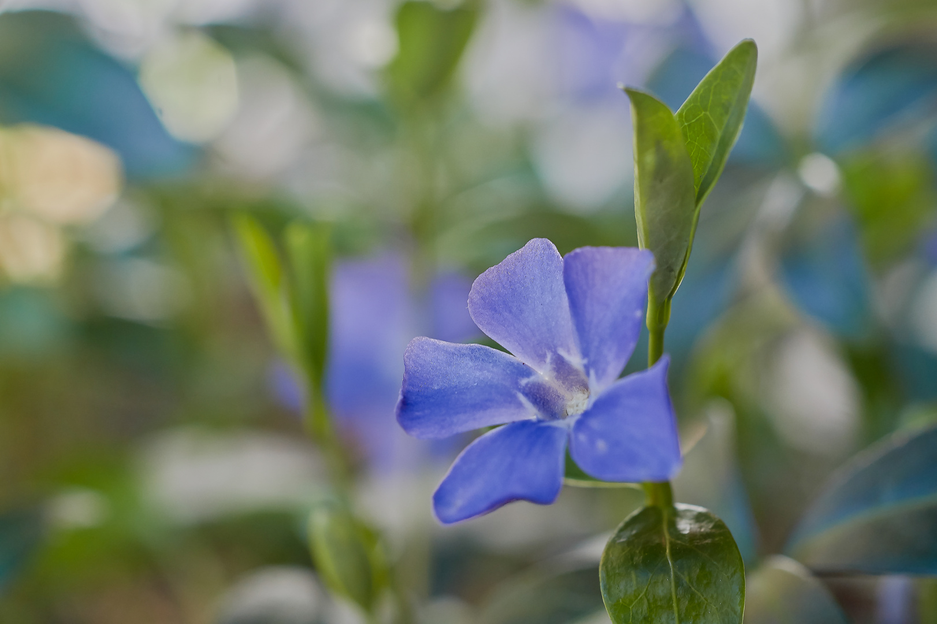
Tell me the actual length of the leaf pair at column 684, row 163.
26 mm.
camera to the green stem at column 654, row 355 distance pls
100 mm.
